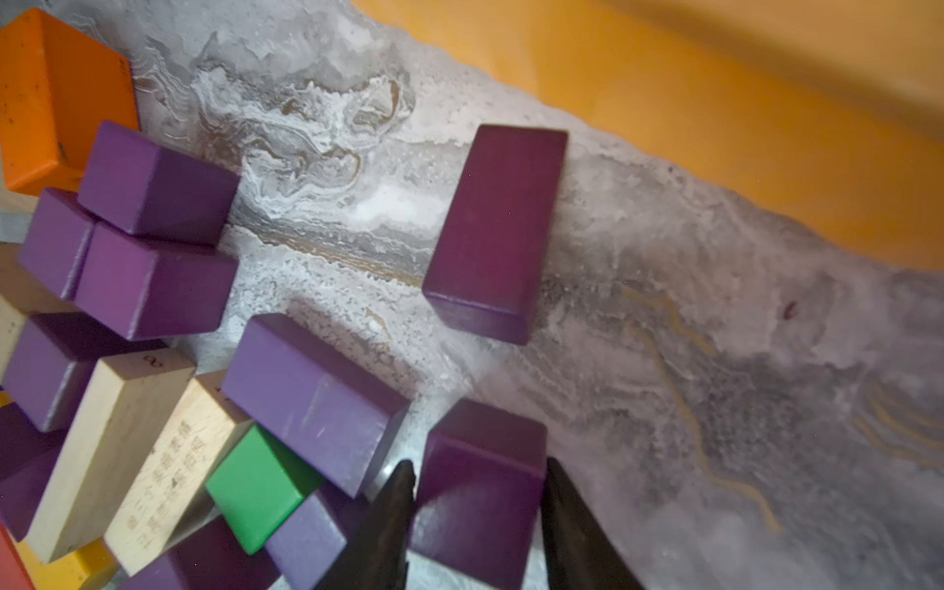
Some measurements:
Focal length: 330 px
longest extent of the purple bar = 6.2 cm
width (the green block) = 3.3 cm
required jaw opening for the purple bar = 3.0 cm
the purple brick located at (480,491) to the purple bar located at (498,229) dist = 6.2 cm
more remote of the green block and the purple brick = The green block
